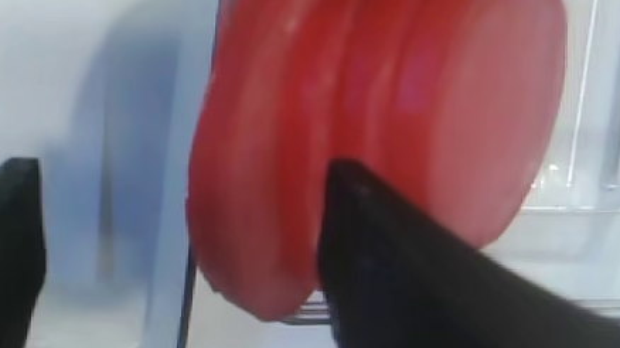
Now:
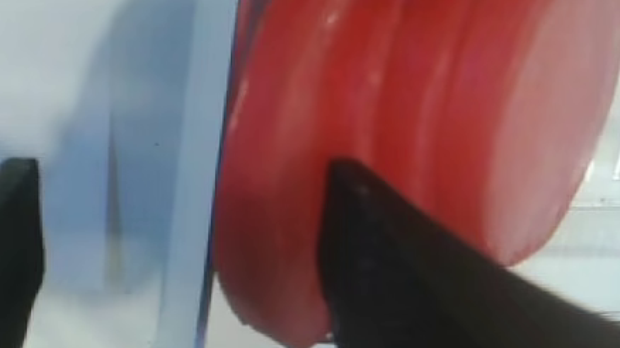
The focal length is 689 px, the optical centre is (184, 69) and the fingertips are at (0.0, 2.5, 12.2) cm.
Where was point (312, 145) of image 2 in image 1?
[273, 135]
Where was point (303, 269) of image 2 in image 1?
[269, 237]
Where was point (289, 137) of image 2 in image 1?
[253, 127]
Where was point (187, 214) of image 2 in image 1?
[173, 217]
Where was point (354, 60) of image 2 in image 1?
[311, 61]
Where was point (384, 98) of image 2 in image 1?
[337, 96]
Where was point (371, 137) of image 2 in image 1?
[327, 131]
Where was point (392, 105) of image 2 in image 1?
[345, 97]
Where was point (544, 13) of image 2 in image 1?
[477, 23]
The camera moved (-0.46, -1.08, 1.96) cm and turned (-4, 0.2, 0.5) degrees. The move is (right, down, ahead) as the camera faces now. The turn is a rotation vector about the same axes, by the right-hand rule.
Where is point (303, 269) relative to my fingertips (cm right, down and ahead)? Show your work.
Match in image 1: (269, 237)
Lens distortion: small
Corrected for the turn = (269, 237) rotated by (4, -0.2, -0.5) degrees = (267, 186)
Shift in y = 186 - 269 = -83 px
Pixels from centre = 186 - 69 = 117 px
Depth = (focal length · move down - pixels from centre · move ahead) / shift = (689 · (-1.08) - 117 · 1.96) / (-83) = (-744.12 - 229.32) / (-83) = -973.44 / (-83) = 11.7 cm
Right of the camera = (x - centre x) · depth / focal length = (303 - 184) · 11.7 / 689 = 2.0 cm
Down from the camera = (y - centre y) · depth / focal length = (269 - 69) · 11.7 / 689 = 3.4 cm
From the fingertips = (right, down, depth) - fingertips = (2.0, 3.4, 11.7) - (0.0, 2.5, 12.2) = (2.0, 0.9, -0.5) cm
Is that point where the fingertips would close? maybe
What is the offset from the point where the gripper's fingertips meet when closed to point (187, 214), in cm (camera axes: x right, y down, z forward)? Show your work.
Match in image 1: (173, 217)
Lens distortion: small
Corrected for the turn = (173, 217) rotated by (4, -0.2, -0.5) degrees = (172, 167)
Shift in y = 167 - 214 = -47 px
Pixels from centre = 167 - 69 = 98 px
Depth = (focal length · move down - pixels from centre · move ahead) / shift = (689 · (-1.08) - 98 · 1.96) / (-47) = (-744.12 - 192.08) / (-47) = -936.2 / (-47) = 19.9 cm
Right of the camera = (x - centre x) · depth / focal length = (187 - 184) · 19.9 / 689 = 0.1 cm
Down from the camera = (y - centre y) · depth / focal length = (214 - 69) · 19.9 / 689 = 4.2 cm
From the fingertips = (right, down, depth) - fingertips = (0.1, 4.2, 19.9) - (0.0, 2.5, 12.2) = (0.1, 1.7, 7.7) cm
Is that point where the fingertips would close? no
